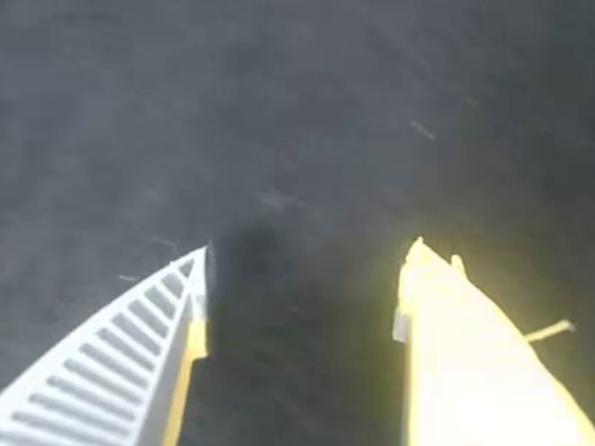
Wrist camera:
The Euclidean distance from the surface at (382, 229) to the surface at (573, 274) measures 4 cm.
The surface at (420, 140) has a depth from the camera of 14 cm.
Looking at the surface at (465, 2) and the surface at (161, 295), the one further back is the surface at (465, 2).
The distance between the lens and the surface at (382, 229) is 14 cm.
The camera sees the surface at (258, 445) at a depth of 14 cm.
